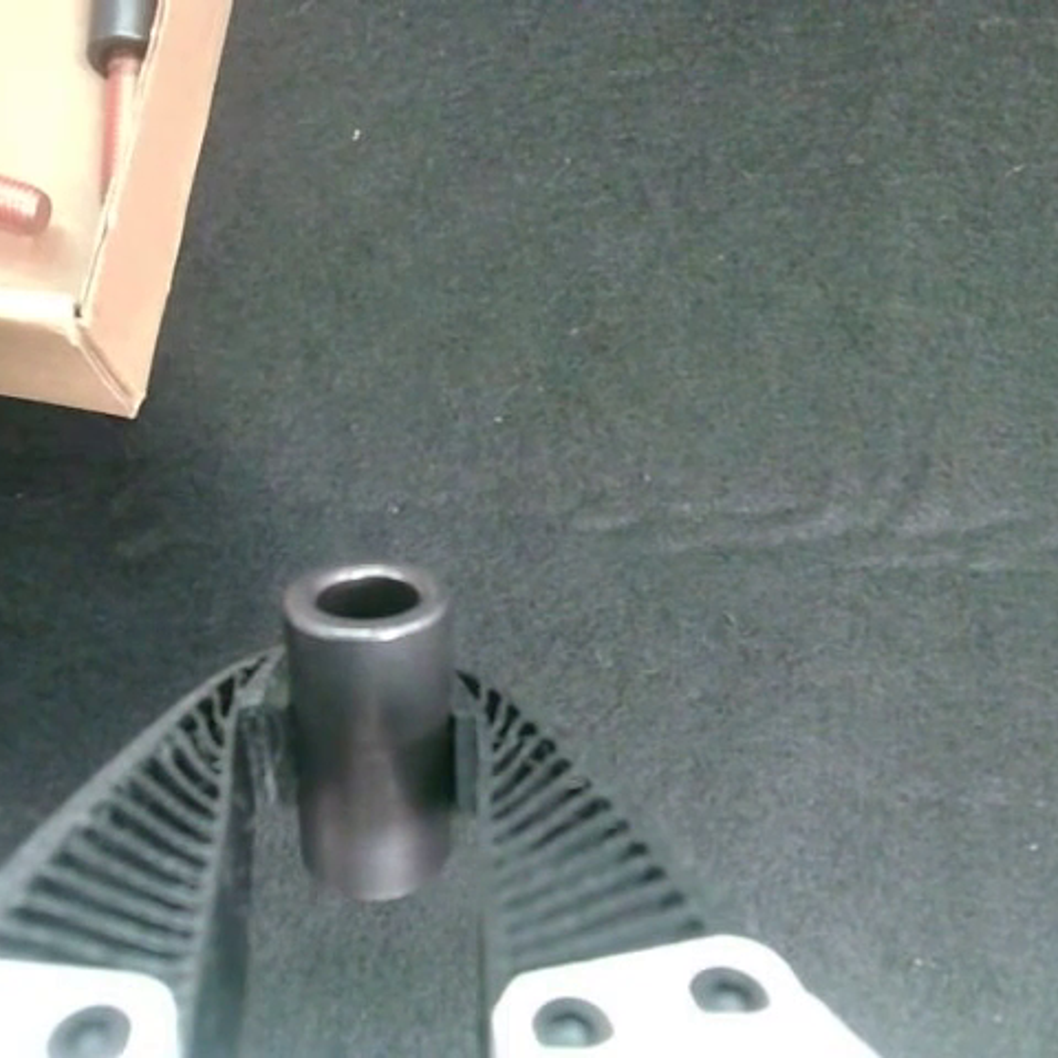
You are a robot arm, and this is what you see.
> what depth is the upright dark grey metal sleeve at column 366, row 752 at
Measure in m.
About 0.113 m.
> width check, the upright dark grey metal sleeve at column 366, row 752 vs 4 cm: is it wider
No
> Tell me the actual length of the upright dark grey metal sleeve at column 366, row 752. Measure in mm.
Probably 42 mm.
